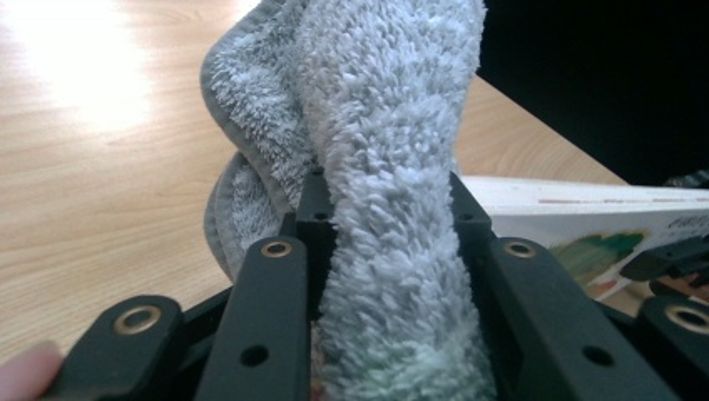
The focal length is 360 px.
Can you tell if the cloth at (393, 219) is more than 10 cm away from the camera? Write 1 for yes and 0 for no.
0
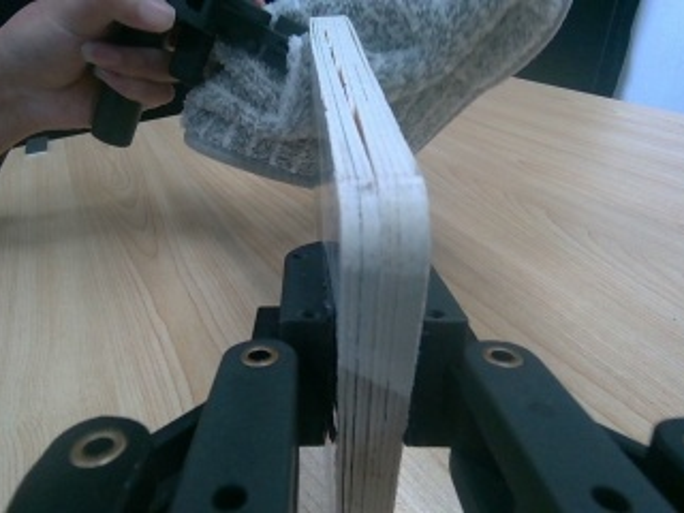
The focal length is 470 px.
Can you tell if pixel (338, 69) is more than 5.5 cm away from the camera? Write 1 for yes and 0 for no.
1
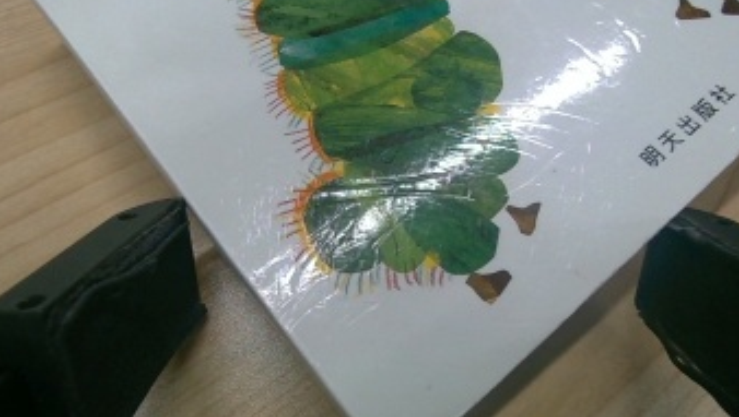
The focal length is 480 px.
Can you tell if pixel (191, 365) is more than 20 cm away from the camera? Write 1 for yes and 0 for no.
0
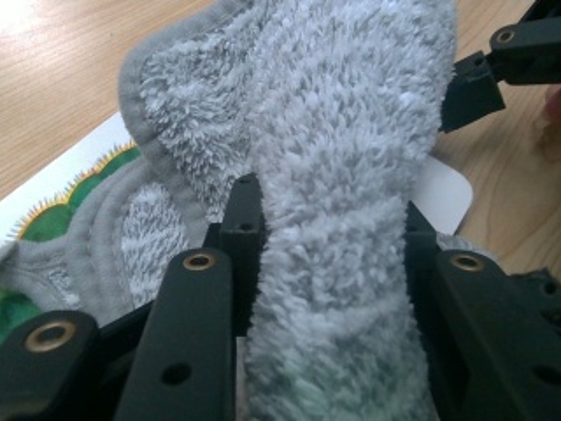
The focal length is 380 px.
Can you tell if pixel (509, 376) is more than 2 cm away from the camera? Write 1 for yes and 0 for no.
1
